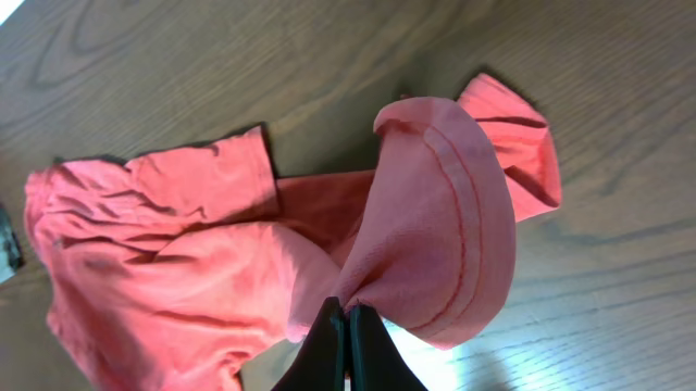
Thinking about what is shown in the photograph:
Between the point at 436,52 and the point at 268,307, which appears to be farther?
the point at 268,307

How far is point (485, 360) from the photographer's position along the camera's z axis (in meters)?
0.318

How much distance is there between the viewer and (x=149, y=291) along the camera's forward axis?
0.414 meters

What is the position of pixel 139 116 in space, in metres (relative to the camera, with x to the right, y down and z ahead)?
(-0.247, -0.093, 0.423)

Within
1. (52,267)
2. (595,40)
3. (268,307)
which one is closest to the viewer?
(595,40)

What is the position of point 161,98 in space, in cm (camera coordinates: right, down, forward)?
(-21.5, -11.2, 41.1)

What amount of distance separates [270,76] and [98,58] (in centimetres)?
24.7

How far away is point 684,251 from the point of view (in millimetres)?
266

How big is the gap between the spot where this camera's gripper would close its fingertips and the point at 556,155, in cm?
26.9

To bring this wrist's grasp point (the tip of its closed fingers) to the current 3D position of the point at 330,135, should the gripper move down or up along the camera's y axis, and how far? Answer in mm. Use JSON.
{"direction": "up", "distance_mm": 93}

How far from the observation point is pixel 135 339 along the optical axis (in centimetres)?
42.7

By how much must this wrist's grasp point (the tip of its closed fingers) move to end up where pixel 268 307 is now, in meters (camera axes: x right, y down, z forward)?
(-0.080, 0.084, 0.272)

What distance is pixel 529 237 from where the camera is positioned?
0.300m

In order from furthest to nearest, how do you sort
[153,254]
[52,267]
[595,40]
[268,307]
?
1. [52,267]
2. [153,254]
3. [268,307]
4. [595,40]

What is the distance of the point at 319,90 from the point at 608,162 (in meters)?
0.258

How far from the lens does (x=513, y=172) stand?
294mm

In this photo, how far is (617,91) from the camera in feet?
0.895

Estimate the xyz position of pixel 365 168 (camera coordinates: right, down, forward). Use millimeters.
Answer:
(20, -24, 340)

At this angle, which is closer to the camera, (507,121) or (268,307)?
(507,121)

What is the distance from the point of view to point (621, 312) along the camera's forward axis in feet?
0.925

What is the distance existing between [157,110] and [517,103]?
0.385 meters

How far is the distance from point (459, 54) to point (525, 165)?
111 mm

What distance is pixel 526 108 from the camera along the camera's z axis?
0.289 m

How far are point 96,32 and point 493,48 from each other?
46.3cm

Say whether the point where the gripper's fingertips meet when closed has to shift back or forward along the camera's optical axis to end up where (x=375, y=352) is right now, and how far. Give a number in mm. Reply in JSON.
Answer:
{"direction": "back", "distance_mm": 29}

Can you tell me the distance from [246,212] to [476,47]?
0.909ft
